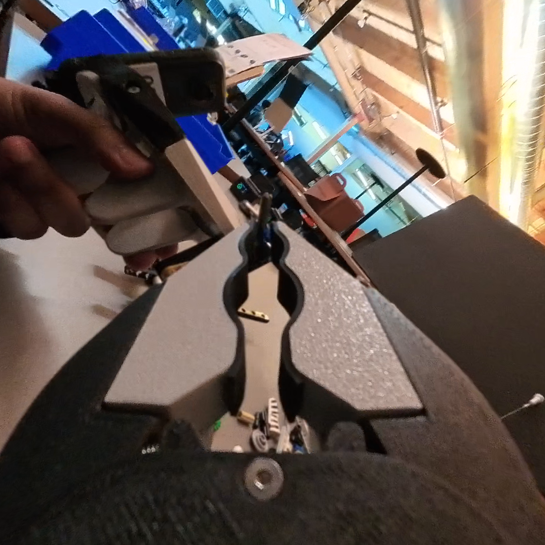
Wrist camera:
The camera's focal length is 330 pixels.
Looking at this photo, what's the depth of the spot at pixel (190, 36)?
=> Its depth is about 4.710m.
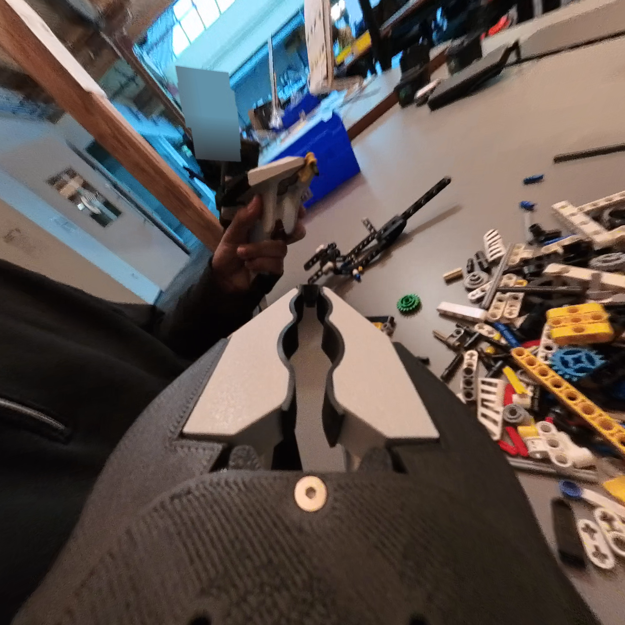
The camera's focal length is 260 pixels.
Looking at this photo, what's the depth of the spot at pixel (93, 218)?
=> Its depth is about 3.876m.
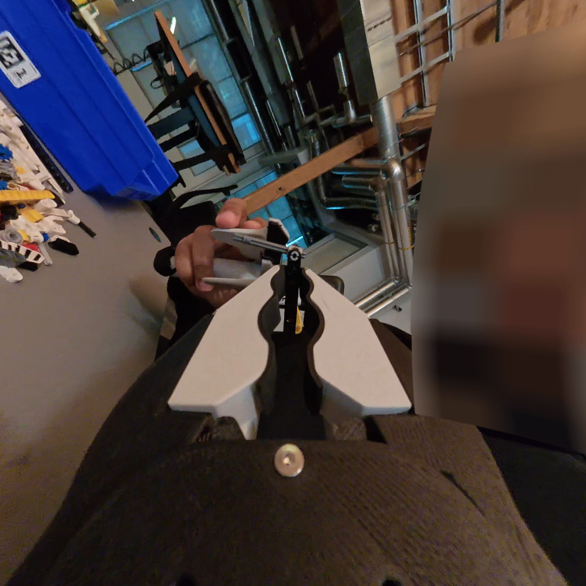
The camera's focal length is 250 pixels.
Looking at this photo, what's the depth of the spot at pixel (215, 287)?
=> Its depth is about 0.256m.
